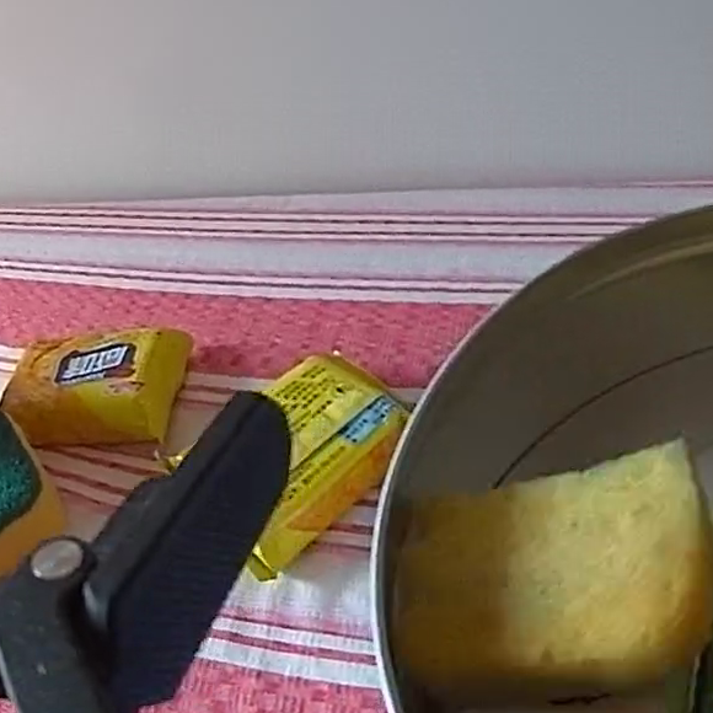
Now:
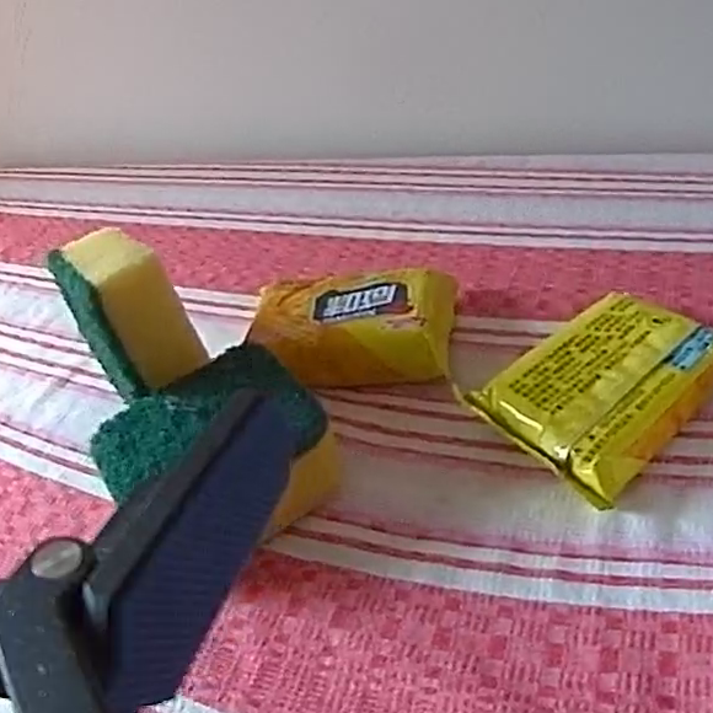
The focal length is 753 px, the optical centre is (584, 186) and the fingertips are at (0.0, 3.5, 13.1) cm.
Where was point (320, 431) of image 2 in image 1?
[34, 496]
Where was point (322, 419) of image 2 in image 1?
[38, 484]
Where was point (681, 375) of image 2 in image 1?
[352, 448]
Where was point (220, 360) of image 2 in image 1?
out of view
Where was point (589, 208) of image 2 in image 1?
[335, 253]
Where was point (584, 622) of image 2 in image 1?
[245, 683]
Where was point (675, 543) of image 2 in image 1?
[335, 614]
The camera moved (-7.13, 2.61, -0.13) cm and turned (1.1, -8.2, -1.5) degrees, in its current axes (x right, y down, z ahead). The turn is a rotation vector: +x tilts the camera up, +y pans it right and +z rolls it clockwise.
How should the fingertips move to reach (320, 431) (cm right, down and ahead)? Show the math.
Same point in image 1: (34, 496)
Lens distortion: too large to triangulate
Estimated depth ≈ 18.9 cm
Right of the camera ≈ -7.2 cm
Down from the camera ≈ 6.7 cm
From the fingertips = (right, down, depth) - fingertips = (-7.2, 6.7, 18.9) - (0.0, 3.5, 13.1) = (-7.2, 3.2, 5.8) cm
Between the fingers? no
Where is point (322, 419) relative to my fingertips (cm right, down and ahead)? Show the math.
Same point in image 1: (38, 484)
Lens distortion: too large to triangulate
Estimated depth ≈ 19.2 cm
Right of the camera ≈ -7.2 cm
Down from the camera ≈ 6.4 cm
From the fingertips = (right, down, depth) - fingertips = (-7.2, 6.4, 19.2) - (0.0, 3.5, 13.1) = (-7.2, 2.9, 6.1) cm
Between the fingers? no
